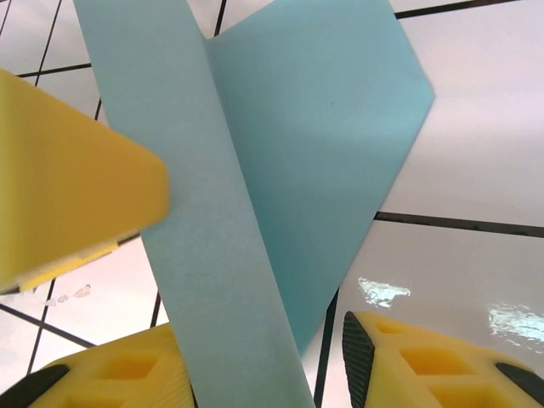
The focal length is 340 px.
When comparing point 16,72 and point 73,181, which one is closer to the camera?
point 73,181

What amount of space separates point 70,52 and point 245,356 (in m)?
0.325

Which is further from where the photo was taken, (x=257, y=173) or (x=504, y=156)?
(x=257, y=173)

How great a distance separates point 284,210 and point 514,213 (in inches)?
3.73

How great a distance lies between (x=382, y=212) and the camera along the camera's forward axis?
14.8 centimetres

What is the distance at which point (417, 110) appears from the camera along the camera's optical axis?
149mm

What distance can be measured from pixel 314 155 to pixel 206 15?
134 millimetres

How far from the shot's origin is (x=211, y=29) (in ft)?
0.715

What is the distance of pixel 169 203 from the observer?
0.216 ft

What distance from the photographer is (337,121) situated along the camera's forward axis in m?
0.163

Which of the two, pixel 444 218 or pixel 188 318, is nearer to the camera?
pixel 188 318

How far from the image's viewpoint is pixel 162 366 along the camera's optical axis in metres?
0.064

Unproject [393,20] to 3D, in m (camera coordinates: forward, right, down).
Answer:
(0.162, 0.060, -0.091)

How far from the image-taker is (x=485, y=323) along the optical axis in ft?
0.403

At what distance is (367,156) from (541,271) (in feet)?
0.257

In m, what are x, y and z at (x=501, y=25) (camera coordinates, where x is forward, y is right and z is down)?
(0.141, 0.098, -0.077)

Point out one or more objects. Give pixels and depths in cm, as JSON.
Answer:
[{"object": "paper", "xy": [323, 144], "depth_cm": 16.4}]

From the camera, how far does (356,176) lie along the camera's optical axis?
0.154m
